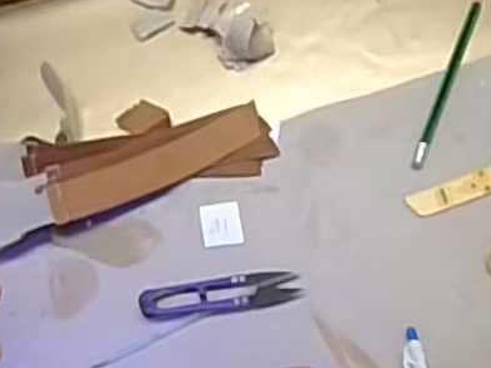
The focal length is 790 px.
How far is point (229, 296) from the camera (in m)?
0.506
